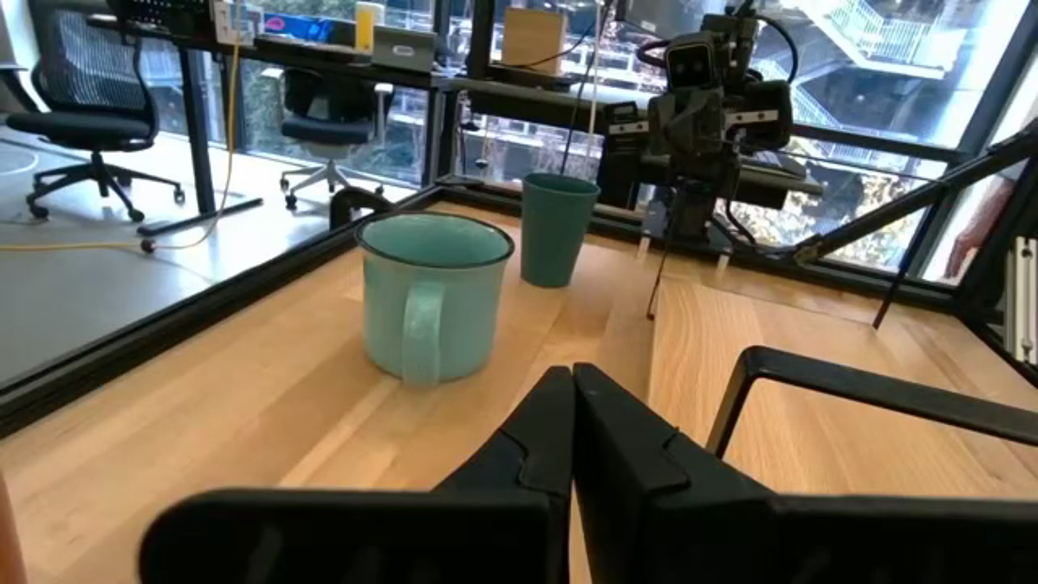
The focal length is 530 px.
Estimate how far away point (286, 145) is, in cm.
304.5
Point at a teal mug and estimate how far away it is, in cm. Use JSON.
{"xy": [445, 286], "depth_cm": 33.7}
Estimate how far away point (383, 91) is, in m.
2.652
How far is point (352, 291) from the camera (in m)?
0.491
